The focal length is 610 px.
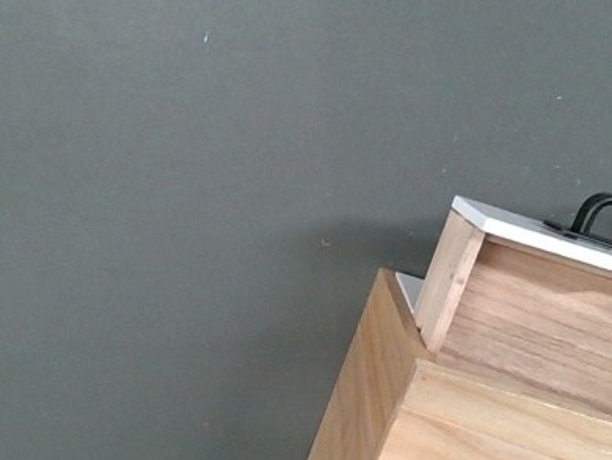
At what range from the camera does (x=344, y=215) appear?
0.561 meters

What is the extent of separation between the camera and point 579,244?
37.2cm

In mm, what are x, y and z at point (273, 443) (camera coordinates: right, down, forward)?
(-33, 222, 616)

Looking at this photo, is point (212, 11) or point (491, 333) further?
point (212, 11)

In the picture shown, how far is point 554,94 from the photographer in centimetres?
53.8

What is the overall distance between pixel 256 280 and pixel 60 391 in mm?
234

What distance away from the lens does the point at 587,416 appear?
1.217ft

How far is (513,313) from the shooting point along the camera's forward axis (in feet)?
1.462

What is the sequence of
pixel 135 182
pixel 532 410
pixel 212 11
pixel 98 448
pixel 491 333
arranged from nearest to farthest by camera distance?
1. pixel 532 410
2. pixel 491 333
3. pixel 212 11
4. pixel 135 182
5. pixel 98 448

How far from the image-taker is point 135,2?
518 mm

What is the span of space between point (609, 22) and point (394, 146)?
20.5 centimetres

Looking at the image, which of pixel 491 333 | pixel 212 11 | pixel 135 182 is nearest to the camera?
pixel 491 333

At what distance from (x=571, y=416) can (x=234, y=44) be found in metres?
0.386

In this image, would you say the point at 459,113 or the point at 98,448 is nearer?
the point at 459,113

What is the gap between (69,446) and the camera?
0.616 m

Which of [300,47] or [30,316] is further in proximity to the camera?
[30,316]

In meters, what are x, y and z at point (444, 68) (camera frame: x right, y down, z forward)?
(0.118, -0.137, 0.531)

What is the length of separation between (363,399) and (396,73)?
27.5 cm

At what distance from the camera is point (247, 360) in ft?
1.949

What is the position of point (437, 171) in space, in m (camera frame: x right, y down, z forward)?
(0.118, -0.051, 0.552)

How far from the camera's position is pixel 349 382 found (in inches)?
21.25

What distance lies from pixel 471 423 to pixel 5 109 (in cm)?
46.0

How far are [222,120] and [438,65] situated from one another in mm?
192
